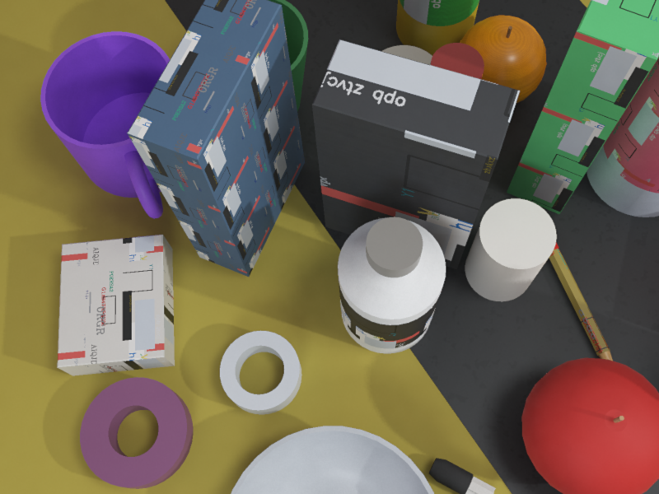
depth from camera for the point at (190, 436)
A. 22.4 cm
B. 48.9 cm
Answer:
B
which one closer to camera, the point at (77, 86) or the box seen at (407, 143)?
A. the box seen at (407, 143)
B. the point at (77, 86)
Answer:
A
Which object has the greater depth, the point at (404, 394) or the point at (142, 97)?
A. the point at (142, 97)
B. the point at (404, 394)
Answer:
A
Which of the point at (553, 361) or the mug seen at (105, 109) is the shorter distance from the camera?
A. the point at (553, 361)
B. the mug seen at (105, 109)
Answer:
A
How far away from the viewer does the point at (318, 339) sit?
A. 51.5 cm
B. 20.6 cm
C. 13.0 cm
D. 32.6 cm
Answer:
A
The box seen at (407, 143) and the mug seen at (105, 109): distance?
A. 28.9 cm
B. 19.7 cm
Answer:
A
